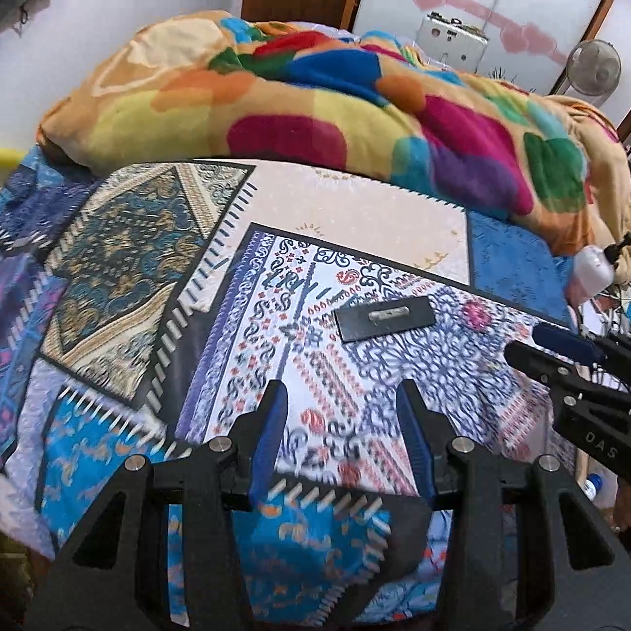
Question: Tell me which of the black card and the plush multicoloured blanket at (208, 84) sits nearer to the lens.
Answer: the black card

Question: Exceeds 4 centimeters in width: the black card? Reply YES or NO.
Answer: NO

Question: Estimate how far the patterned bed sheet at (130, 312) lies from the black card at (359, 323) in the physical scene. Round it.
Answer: ~17 centimeters

